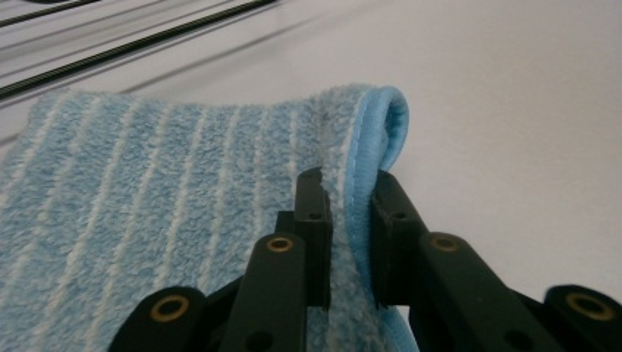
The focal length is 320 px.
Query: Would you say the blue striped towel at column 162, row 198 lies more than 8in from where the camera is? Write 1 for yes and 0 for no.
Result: 0
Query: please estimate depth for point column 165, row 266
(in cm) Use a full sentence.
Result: Looking through the camera, point column 165, row 266 is about 10.0cm away.
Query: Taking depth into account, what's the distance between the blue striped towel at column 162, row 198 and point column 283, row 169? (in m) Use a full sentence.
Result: The distance separating the blue striped towel at column 162, row 198 and point column 283, row 169 is roughly 0.046m.
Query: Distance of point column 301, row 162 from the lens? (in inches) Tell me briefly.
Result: Point column 301, row 162 sits 4.5in from the camera.
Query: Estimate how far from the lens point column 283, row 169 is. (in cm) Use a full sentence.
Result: Seen from the camera, point column 283, row 169 lies at a depth of 11.5cm.
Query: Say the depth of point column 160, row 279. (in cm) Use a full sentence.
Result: From where the picture was taken, point column 160, row 279 is about 9.8cm away.
